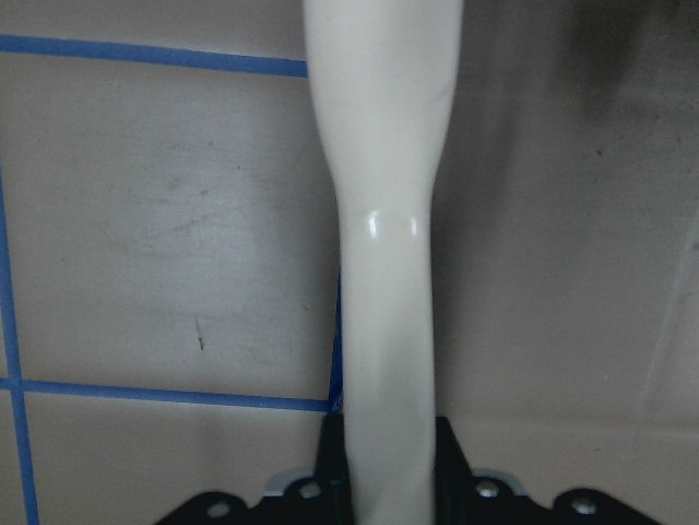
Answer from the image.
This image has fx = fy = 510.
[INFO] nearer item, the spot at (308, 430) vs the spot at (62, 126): the spot at (62, 126)
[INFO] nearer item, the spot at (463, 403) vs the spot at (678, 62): the spot at (678, 62)
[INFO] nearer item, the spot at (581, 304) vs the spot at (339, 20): the spot at (339, 20)
